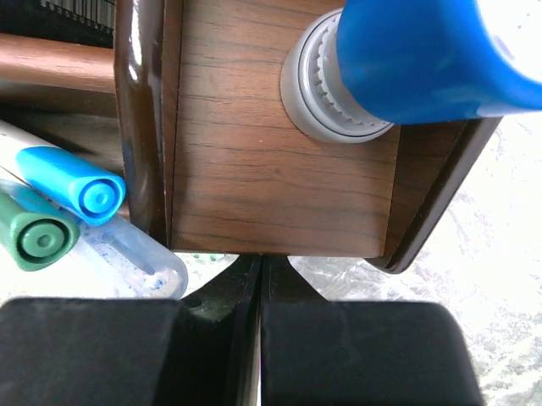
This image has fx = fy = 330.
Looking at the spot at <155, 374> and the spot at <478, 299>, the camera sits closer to the spot at <155, 374>.
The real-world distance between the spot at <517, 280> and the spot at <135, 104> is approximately 26.7 centimetres.
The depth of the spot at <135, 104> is 6.6 centimetres.
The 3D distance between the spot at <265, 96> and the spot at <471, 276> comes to 20.3 centimetres.
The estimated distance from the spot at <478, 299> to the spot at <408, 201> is 17.5 centimetres.
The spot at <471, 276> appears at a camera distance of 22.3 centimetres.
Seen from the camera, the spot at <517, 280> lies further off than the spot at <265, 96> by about 13.7 centimetres.
